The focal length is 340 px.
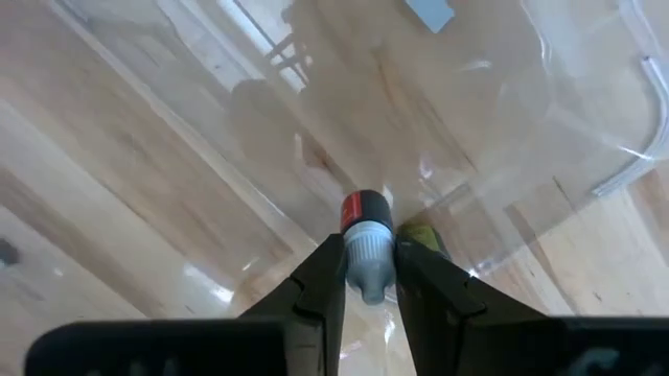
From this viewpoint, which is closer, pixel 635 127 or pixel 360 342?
pixel 635 127

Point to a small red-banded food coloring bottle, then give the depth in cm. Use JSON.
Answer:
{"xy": [365, 242], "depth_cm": 10.2}

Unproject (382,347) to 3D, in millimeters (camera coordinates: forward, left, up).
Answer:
(182, -23, -85)

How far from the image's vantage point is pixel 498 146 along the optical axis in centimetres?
13.8

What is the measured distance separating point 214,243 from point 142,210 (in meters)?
0.035

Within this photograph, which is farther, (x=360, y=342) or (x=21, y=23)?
(x=360, y=342)

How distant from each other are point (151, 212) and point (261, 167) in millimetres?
57

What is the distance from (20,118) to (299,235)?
0.124 metres

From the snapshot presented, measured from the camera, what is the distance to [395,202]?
0.149 meters

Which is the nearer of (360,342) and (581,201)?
(581,201)

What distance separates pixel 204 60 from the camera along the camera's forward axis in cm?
12.8

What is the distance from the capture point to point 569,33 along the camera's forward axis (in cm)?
12.2

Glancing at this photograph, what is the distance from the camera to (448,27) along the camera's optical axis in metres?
0.122

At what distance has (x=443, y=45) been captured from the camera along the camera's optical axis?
0.124 metres

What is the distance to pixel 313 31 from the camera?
0.404 ft

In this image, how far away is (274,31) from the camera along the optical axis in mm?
123

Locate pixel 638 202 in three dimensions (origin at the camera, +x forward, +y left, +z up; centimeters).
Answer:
(14.6, -13.0, -0.6)

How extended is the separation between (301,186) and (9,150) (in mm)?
125
